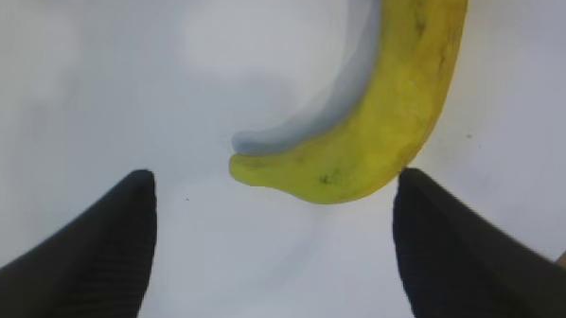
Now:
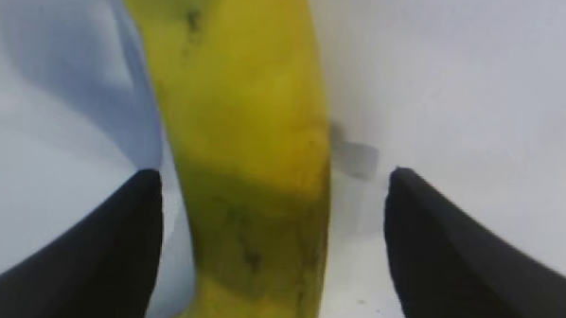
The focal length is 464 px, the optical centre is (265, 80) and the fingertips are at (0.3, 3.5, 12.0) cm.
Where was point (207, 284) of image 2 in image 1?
[387, 54]
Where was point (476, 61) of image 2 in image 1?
out of view
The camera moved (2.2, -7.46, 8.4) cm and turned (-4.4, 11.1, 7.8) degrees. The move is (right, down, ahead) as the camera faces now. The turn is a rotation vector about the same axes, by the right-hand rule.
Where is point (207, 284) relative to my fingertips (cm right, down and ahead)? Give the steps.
Match in image 1: (387, 54)
Lens distortion: small
With the camera's turn undone = (387, 54) rotated by (4.4, -11.1, -7.8) degrees = (288, 9)
Disparity in y = 9 - 284 = -275 px
Pixels from centre = 9 - 80 = -71 px
Depth = (focal length * move down - pixels from centre * move ahead) / disparity = (464 * (-7.46) - (-71) * 8.4) / (-275) = (-3461.44 - (-596.4)) / (-275) = -2865.04 / (-275) = 10.4 cm
Right of the camera = (x - centre x) * depth / focal length = (207 - 265) * 10.4 / 464 = -1.3 cm
Down from the camera = (y - centre y) * depth / focal length = (284 - 80) * 10.4 / 464 = 4.6 cm
Offset = (right, down, depth) - fingertips = (-1.3, 4.6, 10.4) - (0.3, 3.5, 12.0) = (-1.6, 1.1, -1.6) cm
Between the fingers? yes
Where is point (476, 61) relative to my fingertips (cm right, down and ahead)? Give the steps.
Match in image 1: out of view, so can't triangulate
Estimated depth ~ 11.8 cm
Right of the camera = (x - centre x) * depth / focal length = (476 - 265) * 11.8 / 464 = 5.4 cm
Down from the camera = (y - centre y) * depth / focal length = (61 - 80) * 11.8 / 464 = -0.5 cm
Offset = (right, down, depth) - fingertips = (5.4, -0.5, 11.8) - (0.3, 3.5, 12.0) = (5.1, -4.0, -0.2) cm
Between the fingers? no
